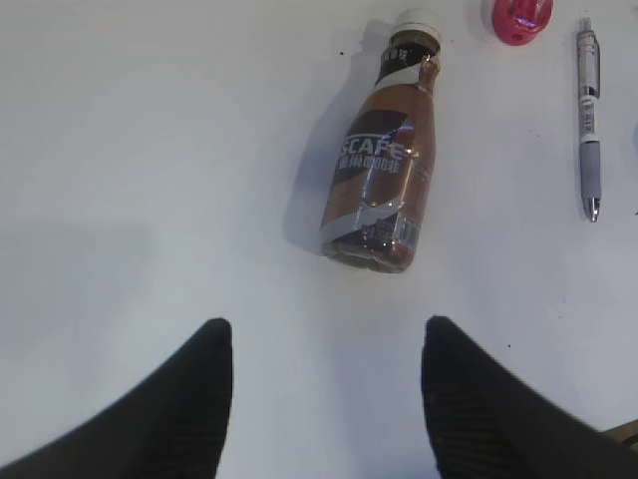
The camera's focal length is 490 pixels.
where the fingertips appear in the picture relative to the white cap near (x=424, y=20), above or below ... Below
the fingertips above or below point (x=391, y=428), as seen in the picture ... Above
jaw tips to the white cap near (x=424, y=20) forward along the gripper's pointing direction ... 23.2 centimetres
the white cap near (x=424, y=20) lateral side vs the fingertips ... Right
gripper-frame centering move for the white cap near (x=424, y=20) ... 6.1 centimetres right / 8.0 centimetres up
